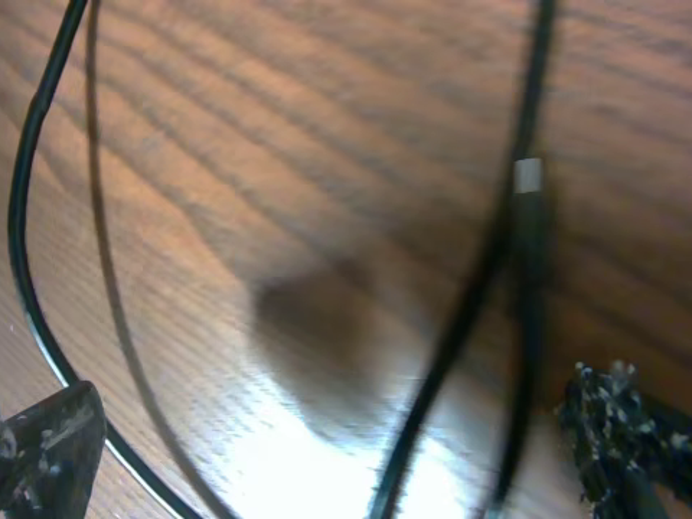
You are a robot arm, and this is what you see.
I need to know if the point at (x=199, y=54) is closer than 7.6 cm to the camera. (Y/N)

N

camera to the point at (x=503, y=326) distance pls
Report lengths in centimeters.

about 10.4 cm

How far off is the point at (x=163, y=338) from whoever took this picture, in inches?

about 5.4 in

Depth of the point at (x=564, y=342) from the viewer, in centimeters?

about 9.9 cm

